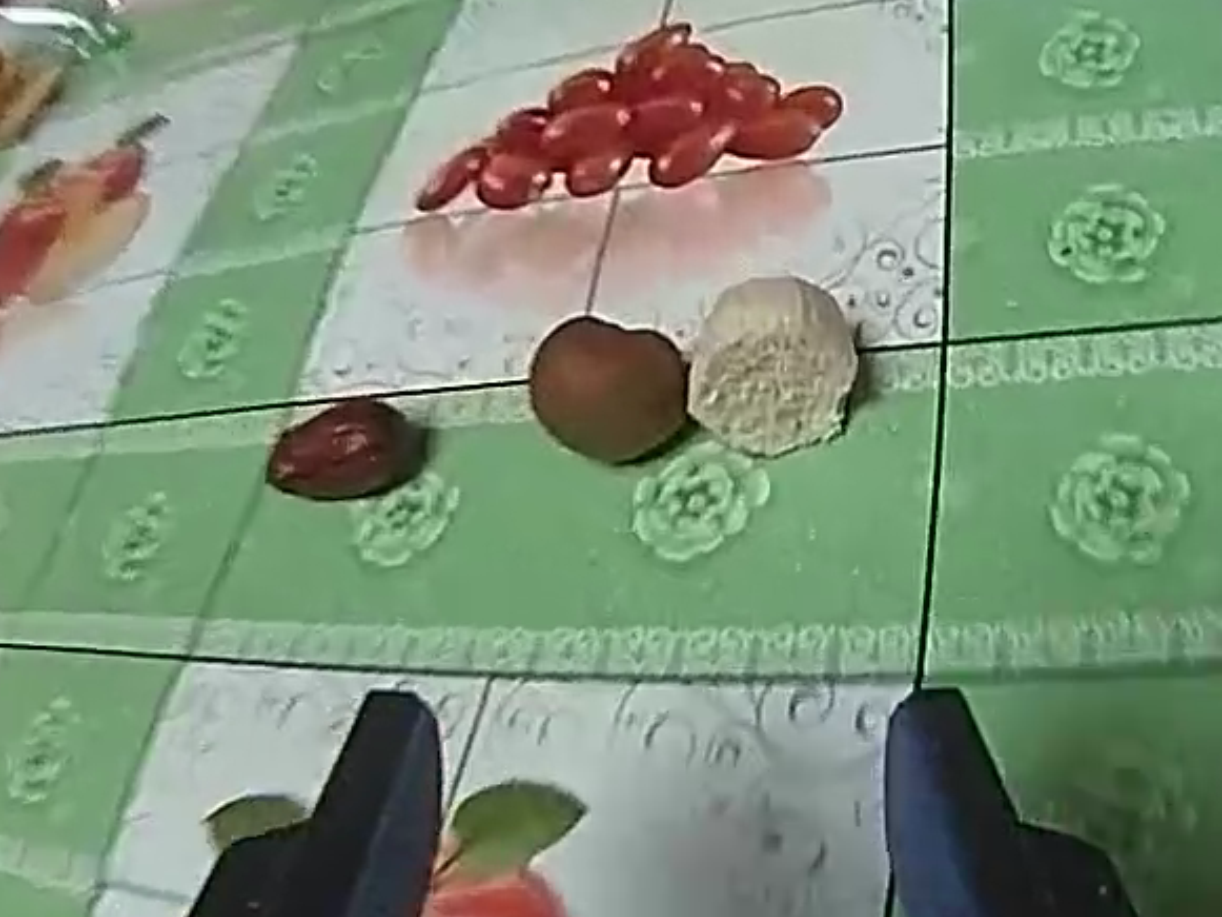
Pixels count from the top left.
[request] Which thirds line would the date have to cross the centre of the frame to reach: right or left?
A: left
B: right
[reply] B: right
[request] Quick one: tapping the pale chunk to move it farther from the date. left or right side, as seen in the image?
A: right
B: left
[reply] B: left
